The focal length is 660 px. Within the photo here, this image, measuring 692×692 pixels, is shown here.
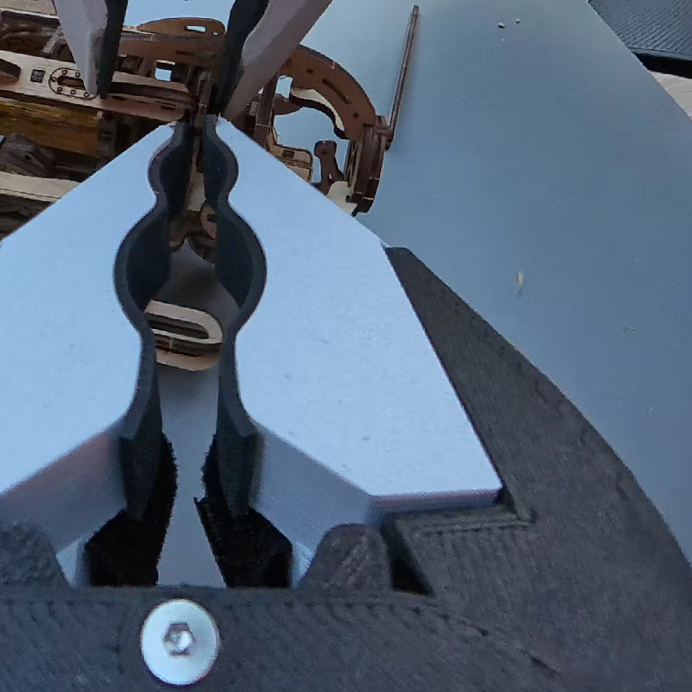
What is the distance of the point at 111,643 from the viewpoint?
5.4cm

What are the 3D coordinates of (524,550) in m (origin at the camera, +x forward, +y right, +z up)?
(0.071, 0.015, -0.017)

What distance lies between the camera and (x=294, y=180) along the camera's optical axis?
0.354ft

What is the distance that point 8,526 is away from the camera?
0.202 feet

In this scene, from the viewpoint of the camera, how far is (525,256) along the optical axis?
259 mm

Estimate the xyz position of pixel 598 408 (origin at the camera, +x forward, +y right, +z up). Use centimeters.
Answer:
(24.1, 7.5, -1.3)

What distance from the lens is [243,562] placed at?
0.614 ft

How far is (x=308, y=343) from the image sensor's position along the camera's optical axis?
8.4 cm

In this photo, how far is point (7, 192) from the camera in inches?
5.66

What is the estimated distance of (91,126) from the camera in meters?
0.147

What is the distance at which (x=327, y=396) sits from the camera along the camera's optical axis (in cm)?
7.9

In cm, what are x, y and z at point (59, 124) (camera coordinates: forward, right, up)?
(14.7, -7.2, 5.6)
